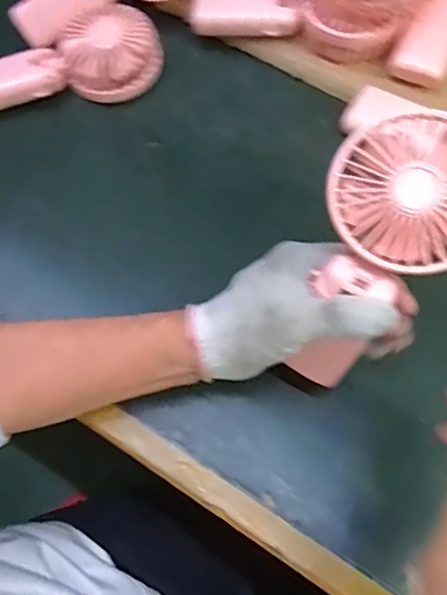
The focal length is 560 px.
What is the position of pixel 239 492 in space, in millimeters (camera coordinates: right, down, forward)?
(10, 129, 389)

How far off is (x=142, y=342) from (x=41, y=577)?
0.723ft

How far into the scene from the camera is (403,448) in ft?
1.34

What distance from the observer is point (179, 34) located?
1.700 ft

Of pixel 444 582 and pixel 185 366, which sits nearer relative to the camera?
pixel 444 582

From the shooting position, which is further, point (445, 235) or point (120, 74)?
point (120, 74)

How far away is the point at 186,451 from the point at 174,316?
102mm

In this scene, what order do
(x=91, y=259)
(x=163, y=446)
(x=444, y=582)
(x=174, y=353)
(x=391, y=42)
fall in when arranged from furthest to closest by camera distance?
(x=91, y=259), (x=391, y=42), (x=163, y=446), (x=174, y=353), (x=444, y=582)

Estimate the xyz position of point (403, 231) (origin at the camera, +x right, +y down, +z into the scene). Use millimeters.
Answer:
(97, -36, 309)

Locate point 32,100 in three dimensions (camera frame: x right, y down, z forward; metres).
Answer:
(-0.176, -0.181, 0.488)

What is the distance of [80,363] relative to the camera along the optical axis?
0.36 m

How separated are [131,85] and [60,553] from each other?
40.4 centimetres

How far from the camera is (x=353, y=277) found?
32.2 cm

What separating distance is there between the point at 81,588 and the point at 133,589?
44mm

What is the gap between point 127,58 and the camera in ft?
1.55

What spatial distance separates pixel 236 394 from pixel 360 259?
14.5 cm

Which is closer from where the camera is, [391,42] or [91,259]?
[391,42]

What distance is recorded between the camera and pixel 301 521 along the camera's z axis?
1.250 ft

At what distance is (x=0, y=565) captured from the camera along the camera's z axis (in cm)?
43.7

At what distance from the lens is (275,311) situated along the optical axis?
0.33 metres

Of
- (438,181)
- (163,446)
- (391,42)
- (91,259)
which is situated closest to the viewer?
(438,181)

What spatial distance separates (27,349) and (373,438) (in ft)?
0.81

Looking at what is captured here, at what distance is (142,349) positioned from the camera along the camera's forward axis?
0.36 m
